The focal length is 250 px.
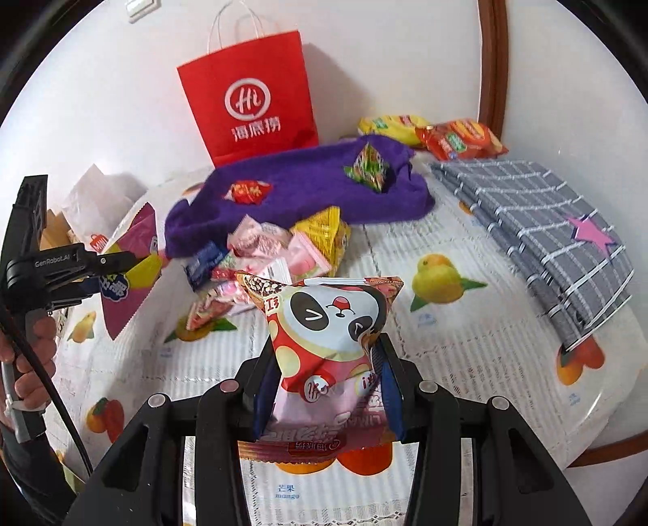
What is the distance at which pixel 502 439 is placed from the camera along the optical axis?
46 mm

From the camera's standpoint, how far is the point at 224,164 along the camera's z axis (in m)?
0.455

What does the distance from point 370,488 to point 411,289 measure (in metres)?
0.173

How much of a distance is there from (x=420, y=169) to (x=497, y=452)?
1.417 feet

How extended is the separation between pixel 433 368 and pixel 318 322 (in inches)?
5.25

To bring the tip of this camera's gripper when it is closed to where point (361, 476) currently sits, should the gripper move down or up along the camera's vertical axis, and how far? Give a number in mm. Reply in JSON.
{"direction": "down", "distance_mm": 98}

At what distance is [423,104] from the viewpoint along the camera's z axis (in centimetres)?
48.9

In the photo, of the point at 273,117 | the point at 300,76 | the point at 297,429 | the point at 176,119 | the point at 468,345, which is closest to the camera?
the point at 297,429

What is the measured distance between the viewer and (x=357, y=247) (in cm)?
27.2

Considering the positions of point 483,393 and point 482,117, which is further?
point 482,117

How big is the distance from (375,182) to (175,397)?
0.345 m

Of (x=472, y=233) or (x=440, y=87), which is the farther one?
(x=440, y=87)

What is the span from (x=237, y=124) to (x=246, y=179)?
0.118 m

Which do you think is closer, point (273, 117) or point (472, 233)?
point (472, 233)

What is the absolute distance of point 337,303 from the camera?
0.091 m

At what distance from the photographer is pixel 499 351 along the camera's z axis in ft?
0.548

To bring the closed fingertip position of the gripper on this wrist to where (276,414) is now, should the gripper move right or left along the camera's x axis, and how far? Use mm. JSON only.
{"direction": "left", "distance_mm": 19}

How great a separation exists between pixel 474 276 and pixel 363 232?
134 mm

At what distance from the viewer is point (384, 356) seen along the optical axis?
9.4 cm

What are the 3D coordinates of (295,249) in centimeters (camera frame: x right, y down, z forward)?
(-3.2, -2.5, 23.5)

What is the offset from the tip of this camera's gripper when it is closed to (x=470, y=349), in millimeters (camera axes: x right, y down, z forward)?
(115, 24, 45)

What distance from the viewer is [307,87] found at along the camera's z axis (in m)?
0.357

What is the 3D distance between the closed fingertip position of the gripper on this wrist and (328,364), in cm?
5.4

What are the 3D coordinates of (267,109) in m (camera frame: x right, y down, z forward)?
(-0.113, -0.310, 0.377)

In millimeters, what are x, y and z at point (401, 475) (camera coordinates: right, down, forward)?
(48, 134, 122)

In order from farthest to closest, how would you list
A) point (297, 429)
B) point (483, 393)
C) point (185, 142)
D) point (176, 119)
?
1. point (185, 142)
2. point (176, 119)
3. point (483, 393)
4. point (297, 429)

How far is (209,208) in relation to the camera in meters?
0.363
